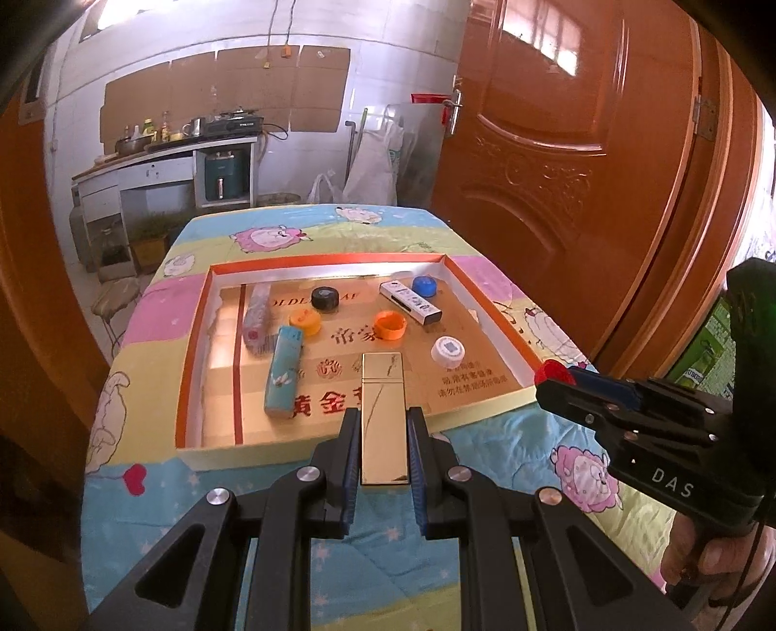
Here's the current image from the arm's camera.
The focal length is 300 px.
gripper aperture needed for the gold bar? Answer: ~1.7 cm
